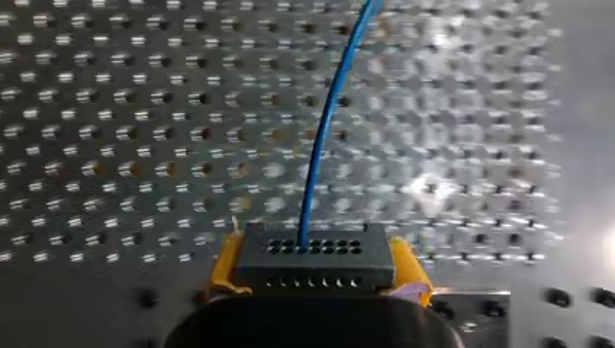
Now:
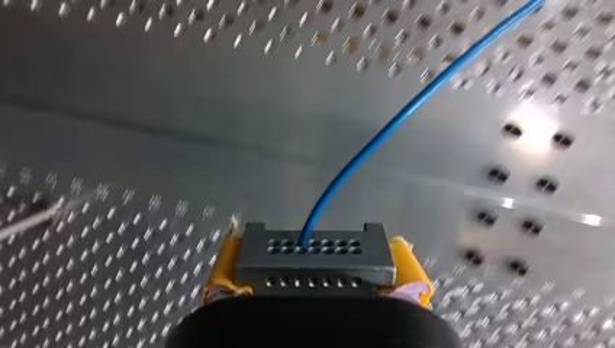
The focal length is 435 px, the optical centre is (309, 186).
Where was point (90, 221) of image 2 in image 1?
out of view
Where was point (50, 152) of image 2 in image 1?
out of view
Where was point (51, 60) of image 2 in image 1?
out of view
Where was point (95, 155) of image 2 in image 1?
out of view
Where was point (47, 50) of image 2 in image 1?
out of view
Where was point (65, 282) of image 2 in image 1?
out of view
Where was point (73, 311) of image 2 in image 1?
out of view
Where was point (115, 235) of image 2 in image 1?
out of view
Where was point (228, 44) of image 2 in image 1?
out of view
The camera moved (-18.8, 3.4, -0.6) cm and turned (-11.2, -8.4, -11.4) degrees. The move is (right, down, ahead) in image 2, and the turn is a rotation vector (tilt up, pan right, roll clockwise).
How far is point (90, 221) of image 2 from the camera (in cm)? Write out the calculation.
Match in image 1: out of view, so can't triangulate
Depth ≈ 32.7 cm
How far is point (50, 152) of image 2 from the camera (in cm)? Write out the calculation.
Match in image 1: out of view, so can't triangulate
Depth ≈ 31.7 cm
